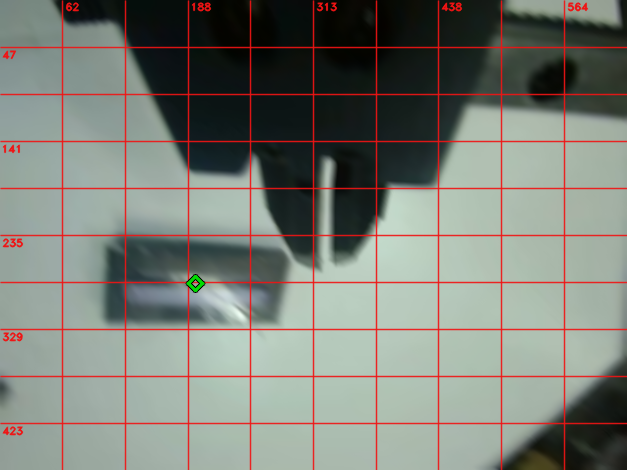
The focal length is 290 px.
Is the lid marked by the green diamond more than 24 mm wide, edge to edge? Yes
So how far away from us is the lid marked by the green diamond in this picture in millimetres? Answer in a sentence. Along the camera's viewing axis, the lid marked by the green diamond is 193 mm out.
